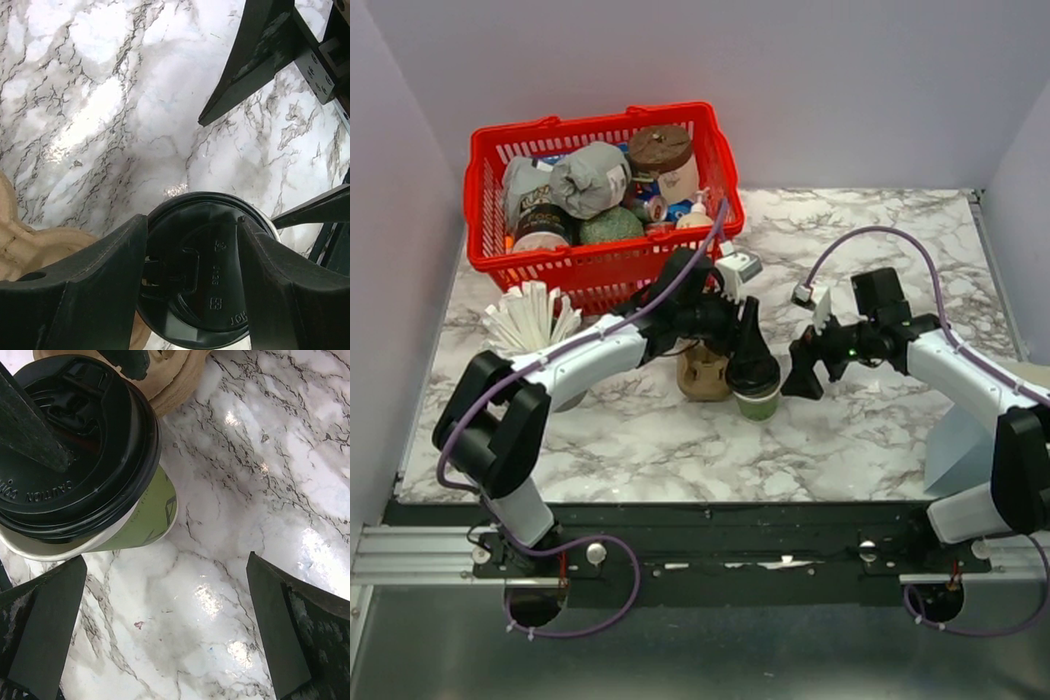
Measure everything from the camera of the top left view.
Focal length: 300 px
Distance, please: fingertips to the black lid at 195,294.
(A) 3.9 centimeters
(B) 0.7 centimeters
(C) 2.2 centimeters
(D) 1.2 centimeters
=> A
